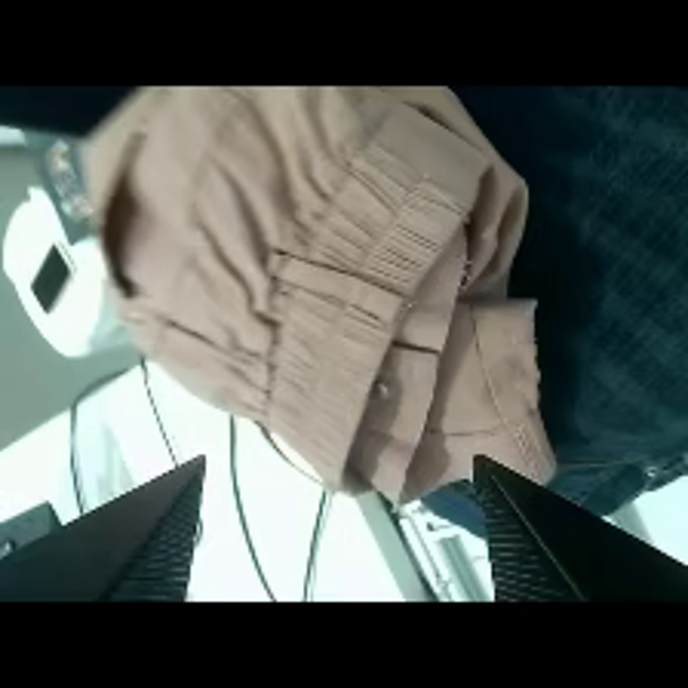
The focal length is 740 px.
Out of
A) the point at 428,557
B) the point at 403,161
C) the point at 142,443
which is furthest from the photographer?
the point at 142,443

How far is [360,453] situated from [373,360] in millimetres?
57

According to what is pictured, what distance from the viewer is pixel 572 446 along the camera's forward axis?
32.5 cm

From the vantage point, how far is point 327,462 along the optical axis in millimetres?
296

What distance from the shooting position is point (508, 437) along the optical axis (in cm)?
29.5

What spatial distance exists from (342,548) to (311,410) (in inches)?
12.83

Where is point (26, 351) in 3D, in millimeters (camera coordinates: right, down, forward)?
(-335, -5, 838)

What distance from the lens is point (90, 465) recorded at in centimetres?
81.5

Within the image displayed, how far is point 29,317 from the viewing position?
2.657 feet

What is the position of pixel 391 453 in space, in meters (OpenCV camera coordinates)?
(0.029, 0.039, 0.299)

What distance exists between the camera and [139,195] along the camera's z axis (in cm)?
26.9

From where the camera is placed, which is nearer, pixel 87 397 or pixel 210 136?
pixel 210 136

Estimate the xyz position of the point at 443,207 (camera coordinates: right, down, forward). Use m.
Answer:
(0.039, -0.047, 0.232)

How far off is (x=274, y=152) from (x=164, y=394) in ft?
1.57

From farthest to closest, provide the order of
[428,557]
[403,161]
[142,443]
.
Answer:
[142,443] → [428,557] → [403,161]

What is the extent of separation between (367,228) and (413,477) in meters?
0.12

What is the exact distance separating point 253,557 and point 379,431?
1.339 feet

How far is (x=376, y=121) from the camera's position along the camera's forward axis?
0.758 feet

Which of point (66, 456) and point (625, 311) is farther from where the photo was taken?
point (66, 456)

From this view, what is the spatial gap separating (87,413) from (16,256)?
0.18 m

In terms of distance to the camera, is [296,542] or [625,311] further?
[296,542]

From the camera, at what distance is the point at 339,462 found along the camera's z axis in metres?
0.29

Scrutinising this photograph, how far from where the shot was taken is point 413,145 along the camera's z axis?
0.23 meters
